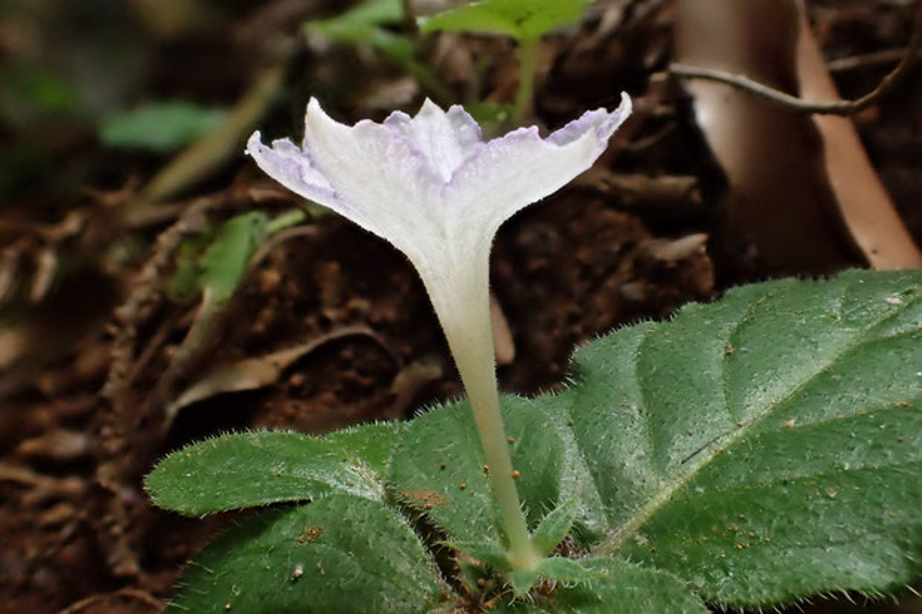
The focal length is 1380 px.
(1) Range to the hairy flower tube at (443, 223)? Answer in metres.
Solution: 0.105 metres or so.
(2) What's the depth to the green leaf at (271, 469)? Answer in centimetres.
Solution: Close to 12.3 centimetres.
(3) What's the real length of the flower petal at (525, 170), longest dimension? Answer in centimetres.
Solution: 1.6 centimetres end to end.
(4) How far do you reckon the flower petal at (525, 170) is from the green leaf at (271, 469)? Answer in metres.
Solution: About 0.038 metres apart.
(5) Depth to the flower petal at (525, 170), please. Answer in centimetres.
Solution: Estimated at 10.3 centimetres.
